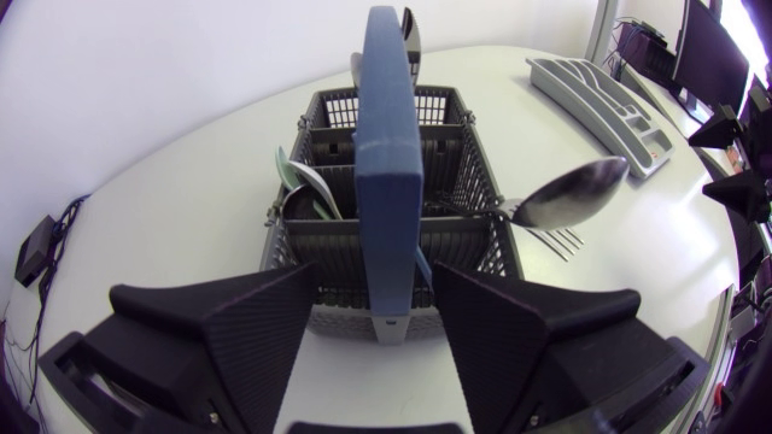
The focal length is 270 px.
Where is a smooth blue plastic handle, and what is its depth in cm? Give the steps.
Pixel: (390, 166)
Endpoints: (355, 160), (421, 160)
Span in pixels = 421 − 355 = 66 px
True span ≈ 1.5 cm
Distance from the camera = focal length × true span / span in pixels = 270 × 1.5 / 66 = 6.1 cm
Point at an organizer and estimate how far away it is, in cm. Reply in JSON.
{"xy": [465, 241], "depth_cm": 18.0}
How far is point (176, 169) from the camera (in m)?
0.394
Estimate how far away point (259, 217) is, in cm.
31.7
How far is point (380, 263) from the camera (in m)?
0.087
